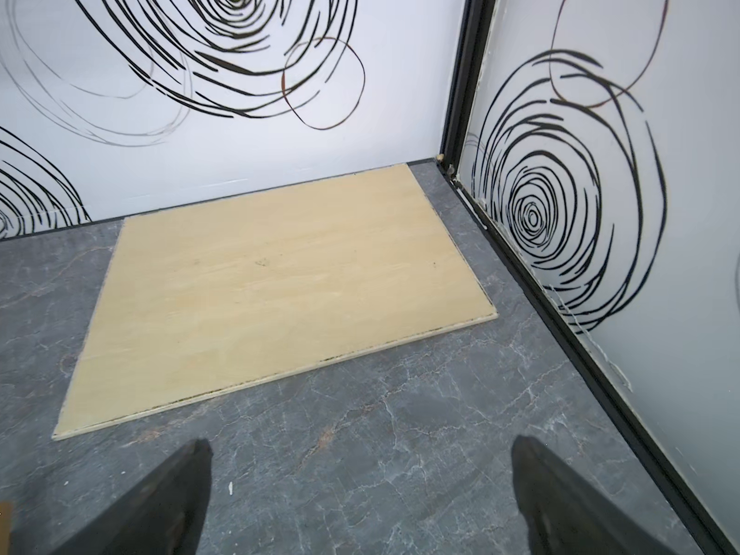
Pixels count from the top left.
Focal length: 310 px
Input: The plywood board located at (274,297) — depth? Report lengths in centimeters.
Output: 36.6 cm
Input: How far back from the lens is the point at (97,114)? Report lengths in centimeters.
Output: 41.0 cm
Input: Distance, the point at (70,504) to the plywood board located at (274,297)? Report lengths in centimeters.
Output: 23.3 cm
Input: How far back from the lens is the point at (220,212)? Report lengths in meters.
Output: 0.461 m
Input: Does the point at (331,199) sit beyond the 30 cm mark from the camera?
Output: yes
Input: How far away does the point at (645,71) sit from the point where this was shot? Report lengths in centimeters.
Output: 26.2 cm
